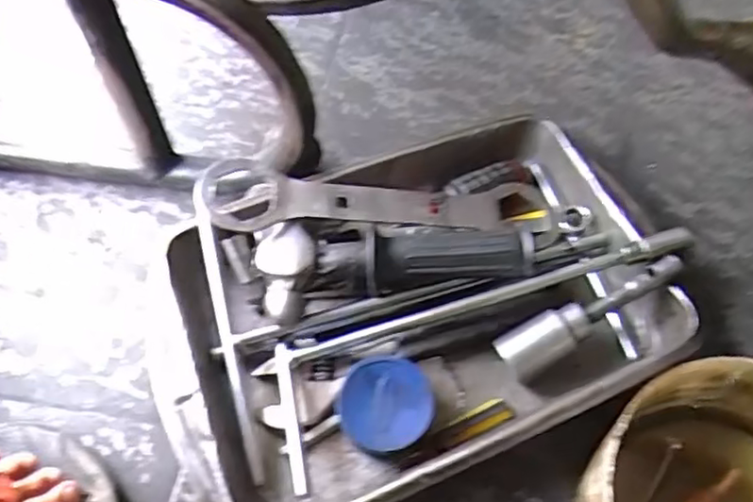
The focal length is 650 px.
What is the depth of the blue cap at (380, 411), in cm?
41.8
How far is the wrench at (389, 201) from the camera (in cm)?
49.7
